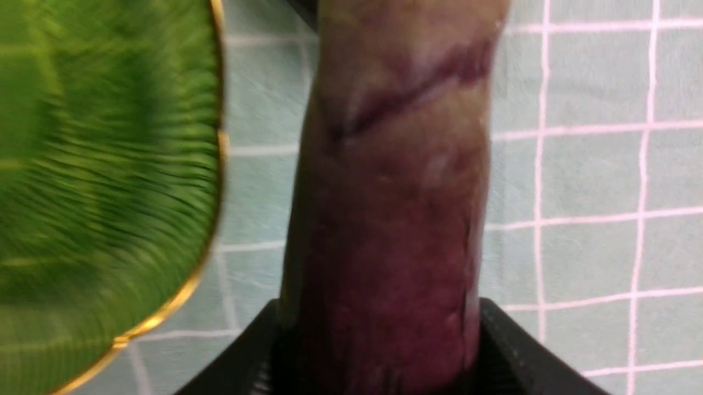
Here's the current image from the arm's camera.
[request] Camera distance of the surface at (392, 187), in millimeters? A rough figure will do. Leave out the unit.
[reply] 79
[request] Where in the image can you see the eggplant?
[reply] (395, 192)
